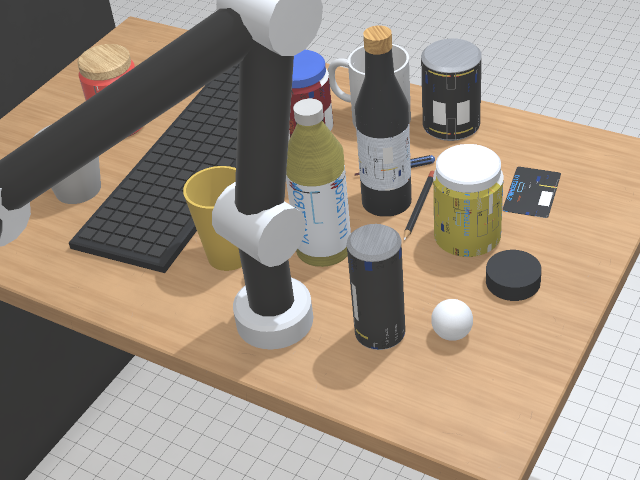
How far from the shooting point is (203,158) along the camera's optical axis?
1325mm

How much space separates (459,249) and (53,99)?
65.7cm

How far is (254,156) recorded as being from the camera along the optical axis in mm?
963

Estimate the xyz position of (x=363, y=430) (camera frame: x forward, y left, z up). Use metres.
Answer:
(1.010, -0.042, -0.184)

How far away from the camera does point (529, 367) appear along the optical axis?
105.0 cm

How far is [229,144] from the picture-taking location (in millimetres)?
1342

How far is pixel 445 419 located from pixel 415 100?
0.537 metres

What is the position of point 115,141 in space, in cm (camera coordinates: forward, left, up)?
(95.7, 18.7, 9.0)

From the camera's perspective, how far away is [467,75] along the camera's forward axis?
1.270 m

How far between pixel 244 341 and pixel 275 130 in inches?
10.38

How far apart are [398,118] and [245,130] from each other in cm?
25.1

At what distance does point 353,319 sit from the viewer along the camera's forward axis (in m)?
1.085

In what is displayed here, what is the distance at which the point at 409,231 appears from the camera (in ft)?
3.957

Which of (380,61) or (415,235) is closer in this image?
(380,61)

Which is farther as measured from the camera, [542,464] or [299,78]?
[542,464]

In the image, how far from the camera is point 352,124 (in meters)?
1.381

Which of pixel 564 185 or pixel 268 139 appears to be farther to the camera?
pixel 564 185
